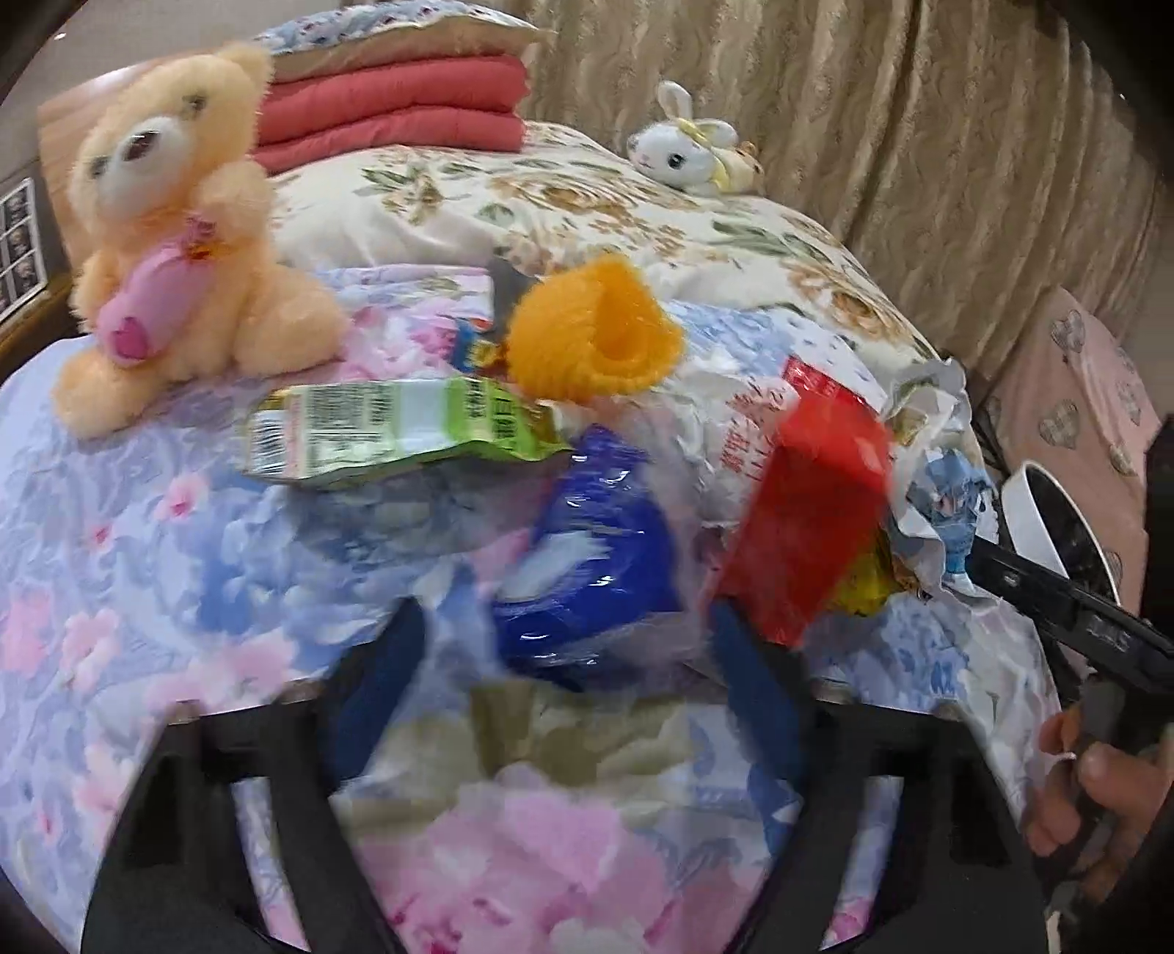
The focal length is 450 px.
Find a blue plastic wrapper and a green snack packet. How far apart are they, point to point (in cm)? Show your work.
Blue plastic wrapper: at (593, 574), depth ≈ 10.5 cm
Green snack packet: at (312, 435), depth ≈ 13.3 cm
Gap in the image plane ≈ 9.8 cm
Depth gap = 13.3 − 10.5 = 2.8 cm
Straight-line distance = √(gap in the image plane² + depth gap²) = √(9.8² + 2.8²) = 10.2 cm
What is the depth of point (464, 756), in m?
0.110
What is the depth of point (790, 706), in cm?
6.7
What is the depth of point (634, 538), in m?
0.112
